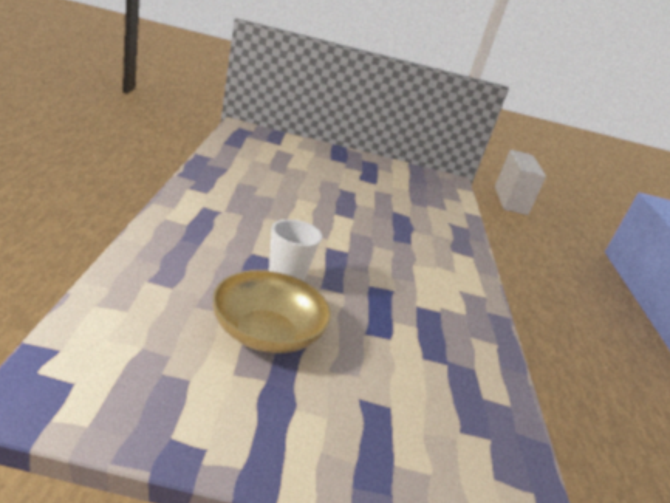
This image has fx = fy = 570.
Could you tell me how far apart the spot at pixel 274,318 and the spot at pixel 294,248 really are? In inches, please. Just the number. 4
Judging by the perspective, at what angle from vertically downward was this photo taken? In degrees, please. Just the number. 61
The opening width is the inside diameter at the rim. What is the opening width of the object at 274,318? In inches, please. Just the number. 5
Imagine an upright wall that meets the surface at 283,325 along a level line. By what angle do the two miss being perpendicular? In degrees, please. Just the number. 1
